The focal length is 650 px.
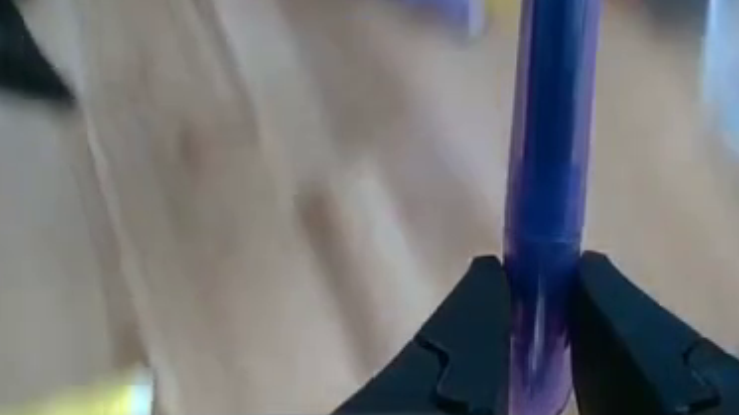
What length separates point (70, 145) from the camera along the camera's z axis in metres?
0.36

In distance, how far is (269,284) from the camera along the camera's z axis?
1.007ft

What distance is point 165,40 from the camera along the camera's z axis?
0.36 m

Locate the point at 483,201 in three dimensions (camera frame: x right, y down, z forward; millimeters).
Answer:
(52, -3, 287)

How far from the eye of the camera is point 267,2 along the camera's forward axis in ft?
1.15

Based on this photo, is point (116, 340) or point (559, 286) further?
point (116, 340)

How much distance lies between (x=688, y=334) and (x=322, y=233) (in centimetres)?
24.2

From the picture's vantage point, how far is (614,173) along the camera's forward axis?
0.27 m

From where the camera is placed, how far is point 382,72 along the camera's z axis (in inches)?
12.57

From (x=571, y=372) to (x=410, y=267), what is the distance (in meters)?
0.20

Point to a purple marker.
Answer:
(551, 72)

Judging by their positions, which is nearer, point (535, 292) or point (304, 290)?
point (535, 292)

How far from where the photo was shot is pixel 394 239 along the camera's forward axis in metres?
0.29

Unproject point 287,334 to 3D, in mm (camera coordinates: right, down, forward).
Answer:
(-35, 56, 298)

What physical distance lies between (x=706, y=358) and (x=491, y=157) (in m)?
0.23

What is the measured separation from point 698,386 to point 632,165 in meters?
0.23

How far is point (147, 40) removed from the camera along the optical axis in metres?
0.36
